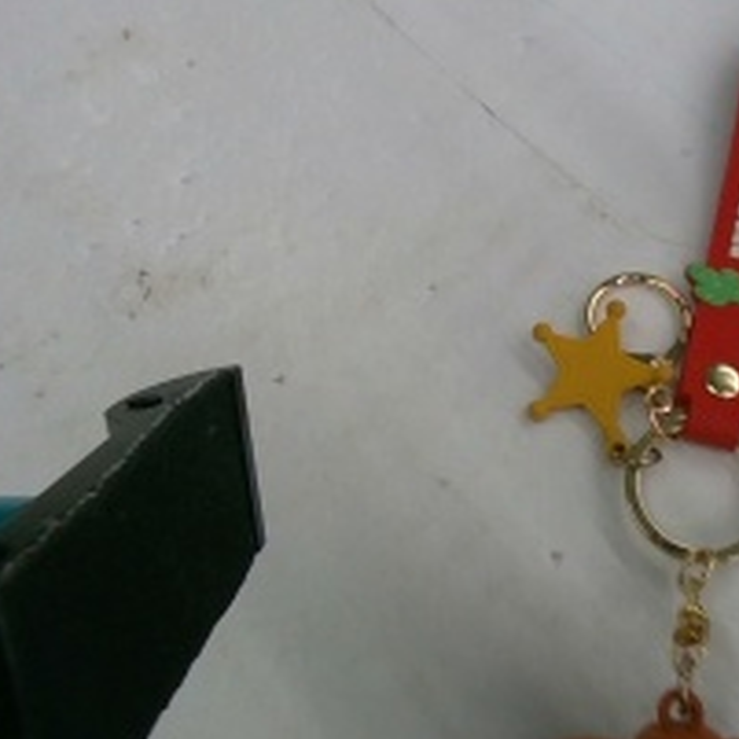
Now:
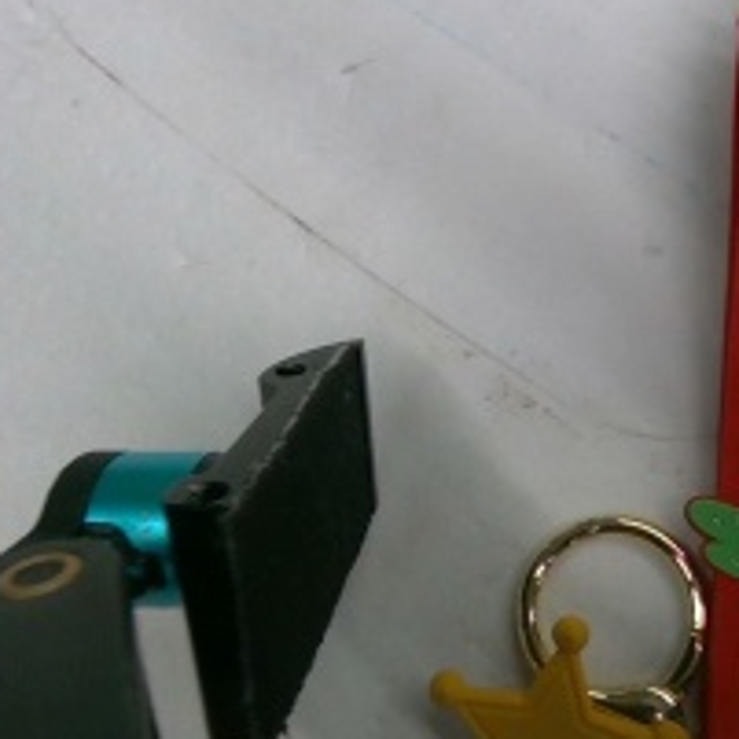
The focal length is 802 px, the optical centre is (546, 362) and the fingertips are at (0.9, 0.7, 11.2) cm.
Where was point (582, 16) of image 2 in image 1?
[661, 31]
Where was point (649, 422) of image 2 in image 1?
[670, 234]
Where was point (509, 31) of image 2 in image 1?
[619, 33]
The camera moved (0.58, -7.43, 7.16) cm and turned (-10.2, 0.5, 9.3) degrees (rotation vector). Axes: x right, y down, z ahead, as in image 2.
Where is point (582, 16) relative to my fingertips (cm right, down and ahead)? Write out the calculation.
Match in image 1: (661, 31)
Lens distortion: small
Without the rotation = (661, 31) rotated by (10.2, -0.5, -9.3) degrees = (592, -166)
Disparity in y = -166 - 16 = -182 px
Pixels from centre = -166 - 362 = -528 px
Depth = (focal length * move down - pixels from centre * move ahead) / disparity = (802 * (-7.43) - (-528) * 7.16) / (-182) = (-5958.86 - (-3780.48)) / (-182) = -2178.38 / (-182) = 12.0 cm
Right of the camera = (x - centre x) * depth / focal length = (582 - 546) * 12.0 / 802 = 0.5 cm
Down from the camera = (y - centre y) * depth / focal length = (16 - 362) * 12.0 / 802 = -5.2 cm
Offset = (right, down, depth) - fingertips = (0.5, -5.2, 12.0) - (0.9, 0.7, 11.2) = (-0.4, -5.9, 0.8) cm
Between the fingers? no
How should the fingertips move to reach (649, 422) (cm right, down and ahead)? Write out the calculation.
Match in image 1: (670, 234)
Lens distortion: small
Without the rotation = (670, 234) rotated by (10.2, -0.5, -9.3) degrees = (633, 63)
Disparity in y = 63 - 422 = -359 px
Pixels from centre = 63 - 362 = -299 px
Depth = (focal length * move down - pixels from centre * move ahead) / disparity = (802 * (-7.43) - (-299) * 7.16) / (-359) = (-5958.86 - (-2140.84)) / (-359) = -3818.02 / (-359) = 10.6 cm
Right of the camera = (x - centre x) * depth / focal length = (649 - 546) * 10.6 / 802 = 1.4 cm
Down from the camera = (y - centre y) * depth / focal length = (422 - 362) * 10.6 / 802 = 0.8 cm
Offset = (right, down, depth) - fingertips = (1.4, 0.8, 10.6) - (0.9, 0.7, 11.2) = (0.5, 0.1, -0.6) cm
Between the fingers? yes
